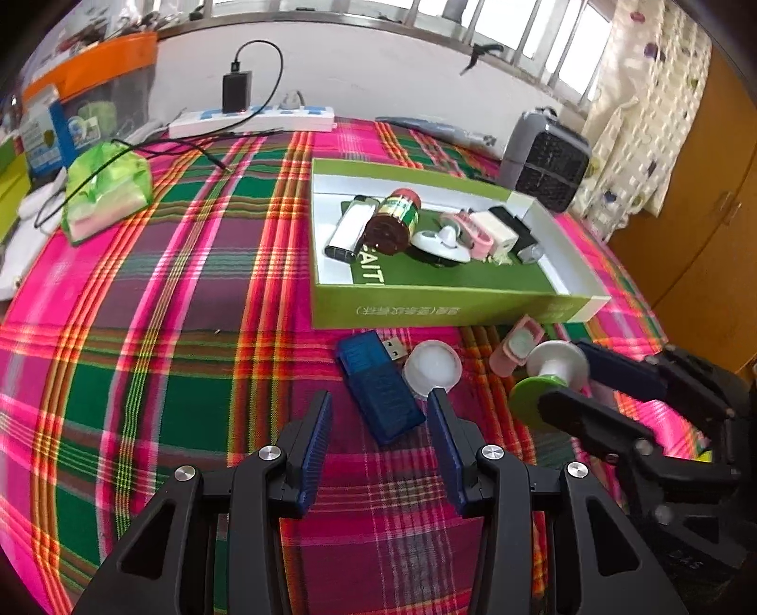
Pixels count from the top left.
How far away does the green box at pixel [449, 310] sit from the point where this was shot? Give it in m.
Approximately 0.16 m.
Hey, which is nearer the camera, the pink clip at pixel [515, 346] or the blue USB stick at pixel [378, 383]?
The blue USB stick.
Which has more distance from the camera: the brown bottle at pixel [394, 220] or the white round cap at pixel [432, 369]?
The brown bottle.
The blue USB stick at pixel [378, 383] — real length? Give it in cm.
Approximately 5 cm.
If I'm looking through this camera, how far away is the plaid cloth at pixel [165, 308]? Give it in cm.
Approximately 14 cm.
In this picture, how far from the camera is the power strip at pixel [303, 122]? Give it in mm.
Approximately 333 mm.
